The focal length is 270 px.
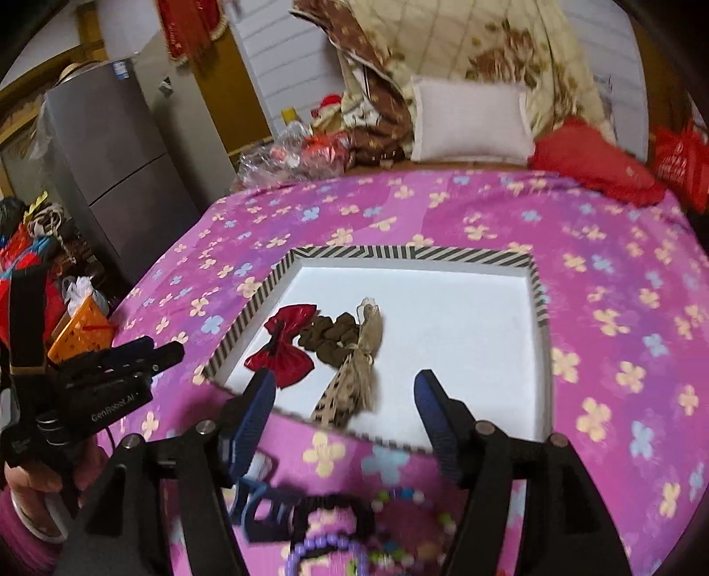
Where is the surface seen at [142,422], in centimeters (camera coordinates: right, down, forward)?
(-27.7, 16.6, 27.6)

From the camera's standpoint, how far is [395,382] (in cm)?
23.8

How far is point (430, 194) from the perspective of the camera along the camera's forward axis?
0.478m

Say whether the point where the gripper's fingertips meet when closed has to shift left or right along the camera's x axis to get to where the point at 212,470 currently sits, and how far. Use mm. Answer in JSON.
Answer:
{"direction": "left", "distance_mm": 37}

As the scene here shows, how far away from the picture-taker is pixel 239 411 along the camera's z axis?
0.085 meters

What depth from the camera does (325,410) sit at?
0.210 m

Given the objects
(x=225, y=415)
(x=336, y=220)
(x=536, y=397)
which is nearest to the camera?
(x=225, y=415)

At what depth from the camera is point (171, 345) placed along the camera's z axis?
18.9 centimetres

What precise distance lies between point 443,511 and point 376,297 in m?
0.240

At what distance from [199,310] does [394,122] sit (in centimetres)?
80.5

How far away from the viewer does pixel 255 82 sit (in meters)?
0.907

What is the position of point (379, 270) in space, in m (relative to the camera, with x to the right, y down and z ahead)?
(0.050, -0.043, 0.355)

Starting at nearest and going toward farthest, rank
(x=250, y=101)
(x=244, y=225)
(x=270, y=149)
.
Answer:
(x=244, y=225) < (x=270, y=149) < (x=250, y=101)

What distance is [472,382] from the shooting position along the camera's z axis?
214 millimetres

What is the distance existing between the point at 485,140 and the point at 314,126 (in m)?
0.628

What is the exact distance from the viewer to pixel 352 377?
0.215 metres

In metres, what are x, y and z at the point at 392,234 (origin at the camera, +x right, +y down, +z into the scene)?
(0.078, -0.105, 0.403)

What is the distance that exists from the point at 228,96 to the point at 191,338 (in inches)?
50.91

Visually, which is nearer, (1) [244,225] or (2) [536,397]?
(2) [536,397]

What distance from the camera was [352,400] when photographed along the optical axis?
8.20 inches

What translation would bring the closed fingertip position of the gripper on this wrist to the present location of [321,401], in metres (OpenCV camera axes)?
(-0.018, 0.046, 0.087)

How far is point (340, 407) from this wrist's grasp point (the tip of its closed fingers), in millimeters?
88

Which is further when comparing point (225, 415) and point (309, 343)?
point (309, 343)

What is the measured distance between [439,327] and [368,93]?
2.794ft

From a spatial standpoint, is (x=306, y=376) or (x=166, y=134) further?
(x=166, y=134)

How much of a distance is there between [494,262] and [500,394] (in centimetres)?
15.8

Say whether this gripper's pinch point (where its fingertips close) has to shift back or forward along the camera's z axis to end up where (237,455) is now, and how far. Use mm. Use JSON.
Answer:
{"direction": "back", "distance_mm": 59}
